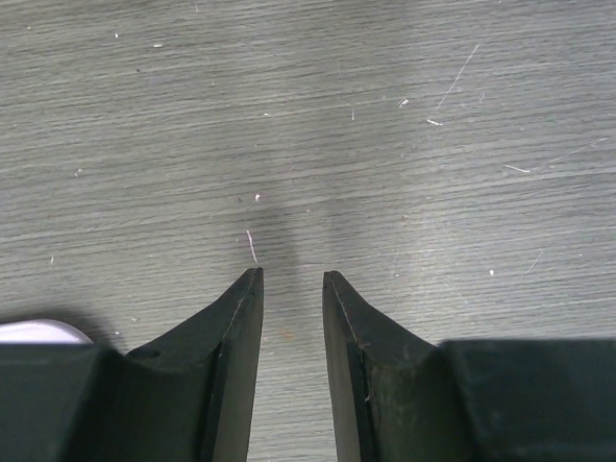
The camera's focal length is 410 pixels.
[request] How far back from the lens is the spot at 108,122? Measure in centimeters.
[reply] 20.5 cm
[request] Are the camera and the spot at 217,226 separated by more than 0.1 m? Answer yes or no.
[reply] yes
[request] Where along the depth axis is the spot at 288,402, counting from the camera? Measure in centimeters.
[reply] 21.5 cm
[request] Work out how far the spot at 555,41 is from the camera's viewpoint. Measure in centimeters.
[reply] 20.1 cm
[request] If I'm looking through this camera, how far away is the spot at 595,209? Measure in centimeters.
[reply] 20.7 cm
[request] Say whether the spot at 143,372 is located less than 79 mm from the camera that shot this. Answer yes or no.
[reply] yes
